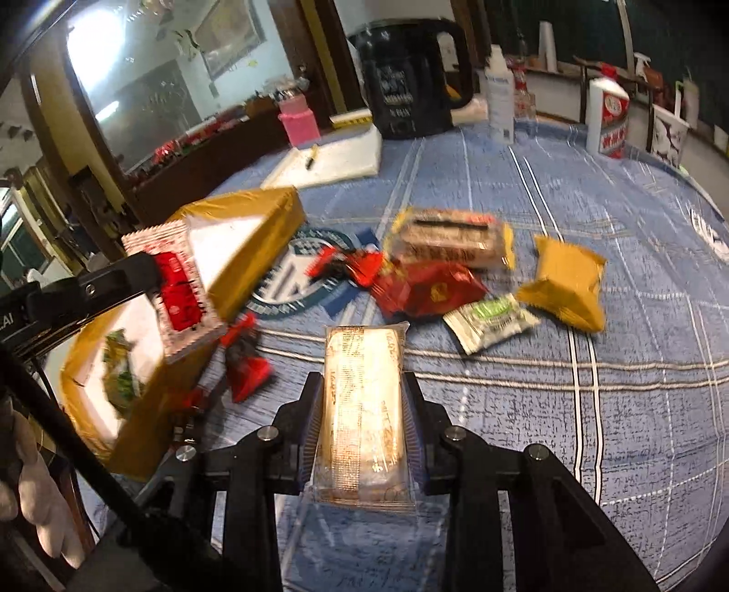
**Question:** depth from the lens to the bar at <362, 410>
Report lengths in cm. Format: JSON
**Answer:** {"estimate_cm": 10.9}

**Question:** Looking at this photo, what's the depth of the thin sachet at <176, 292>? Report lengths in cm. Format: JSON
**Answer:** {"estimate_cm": 11.8}

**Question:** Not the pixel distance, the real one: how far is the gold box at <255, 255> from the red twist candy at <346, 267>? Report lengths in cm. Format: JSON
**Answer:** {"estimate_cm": 8.6}

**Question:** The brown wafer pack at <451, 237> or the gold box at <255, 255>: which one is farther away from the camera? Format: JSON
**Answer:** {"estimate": "gold box"}

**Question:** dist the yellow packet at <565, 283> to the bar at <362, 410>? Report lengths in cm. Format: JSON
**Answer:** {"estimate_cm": 13.8}

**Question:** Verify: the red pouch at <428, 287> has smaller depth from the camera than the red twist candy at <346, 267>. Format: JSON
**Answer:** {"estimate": true}

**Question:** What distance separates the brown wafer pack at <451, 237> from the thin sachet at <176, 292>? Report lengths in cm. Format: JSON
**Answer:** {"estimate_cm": 17.5}

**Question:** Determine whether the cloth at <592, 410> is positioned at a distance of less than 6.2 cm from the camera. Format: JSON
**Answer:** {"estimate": false}

